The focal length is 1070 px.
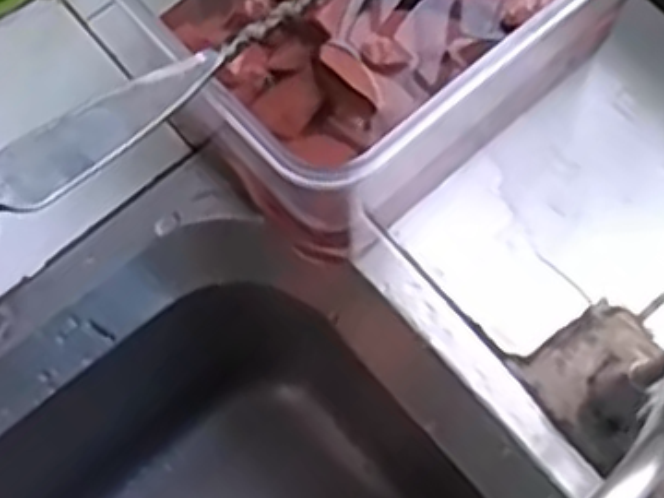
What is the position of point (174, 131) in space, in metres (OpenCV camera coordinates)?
(-0.078, -0.058, 0.526)

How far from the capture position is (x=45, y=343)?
50.7 centimetres

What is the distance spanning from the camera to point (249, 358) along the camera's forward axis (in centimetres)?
68.3

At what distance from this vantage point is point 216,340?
680 mm

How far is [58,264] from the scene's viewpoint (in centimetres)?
51.4

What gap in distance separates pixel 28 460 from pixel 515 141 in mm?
358

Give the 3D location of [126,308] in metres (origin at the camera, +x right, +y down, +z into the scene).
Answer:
(-0.100, 0.029, 0.518)

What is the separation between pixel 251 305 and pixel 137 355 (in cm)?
7.8

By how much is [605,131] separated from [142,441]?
1.128 ft

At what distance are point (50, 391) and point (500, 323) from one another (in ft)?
0.71

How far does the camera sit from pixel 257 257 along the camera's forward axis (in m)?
0.52

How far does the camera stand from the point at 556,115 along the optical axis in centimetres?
53.0

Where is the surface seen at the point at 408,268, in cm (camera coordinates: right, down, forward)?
(3.6, 0.9, 51.2)

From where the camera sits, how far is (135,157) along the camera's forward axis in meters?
0.53

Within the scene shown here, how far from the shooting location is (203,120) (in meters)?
0.52

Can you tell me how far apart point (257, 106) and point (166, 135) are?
6.5 centimetres

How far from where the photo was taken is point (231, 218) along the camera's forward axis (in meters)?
0.51

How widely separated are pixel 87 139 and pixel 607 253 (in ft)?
0.88
